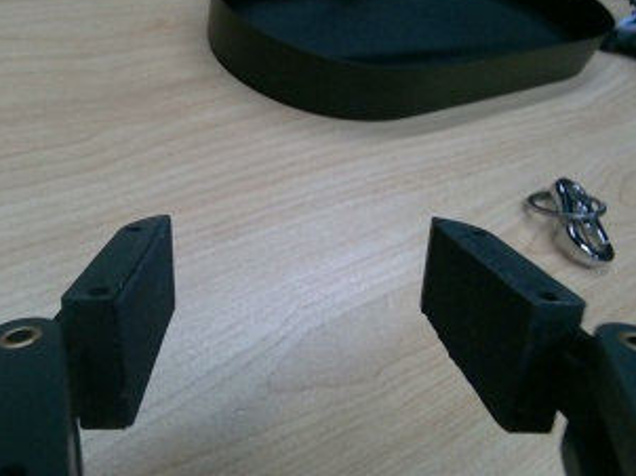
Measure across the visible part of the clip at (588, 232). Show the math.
True span ~ 3.9 cm
Opposite edges: (552, 186), (609, 259)
Span in the image = sqrt((609 - 552)**2 + (259 - 186)**2) = 93 px
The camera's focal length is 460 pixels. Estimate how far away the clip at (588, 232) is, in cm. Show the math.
Distance from the camera = focal length * true span / span in the image = 460 * 3.9 / 93 = 19.3 cm
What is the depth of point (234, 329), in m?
0.147
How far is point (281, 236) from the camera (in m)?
0.175
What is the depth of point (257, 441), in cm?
12.6
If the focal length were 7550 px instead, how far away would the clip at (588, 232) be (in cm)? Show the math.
Distance from the camera = focal length * true span / span in the image = 7550 * 3.9 / 93 = 316.6 cm
